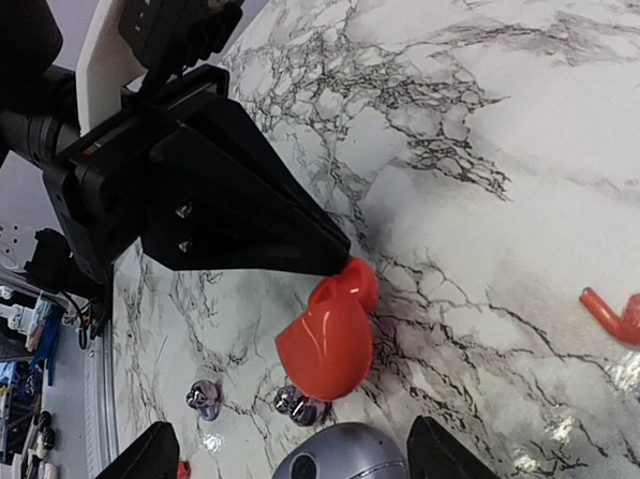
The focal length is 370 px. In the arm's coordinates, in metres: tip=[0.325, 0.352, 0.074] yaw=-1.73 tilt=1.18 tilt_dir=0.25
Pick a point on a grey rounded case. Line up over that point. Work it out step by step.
Grey rounded case: at (348, 470)
Going straight down, the gripper lands at: (376, 442)
Gap right in the picture ≈ -0.010 m
Gap up in the picture ≈ -0.010 m
Picture right, in the arm's axes = (cos(yaw), sin(yaw)) = (cos(-1.73), sin(-1.73)) = (-0.159, -0.987)
Picture up, in the arm's axes = (-sin(yaw), cos(yaw)) = (0.987, -0.159)
Move = gap right × picture right + gap up × picture up = -0.010 × (-0.159, -0.987) + (-0.010) × (0.987, -0.159) = (-0.008, 0.011) m
New position = tip + move = (0.325, 0.352) + (-0.008, 0.011) = (0.317, 0.363) m
Length of the move = √((-0.008)² + 0.011²) = 0.014 m
Lined up already (within 0.02 m)? 0.014 < 0.02, so yes
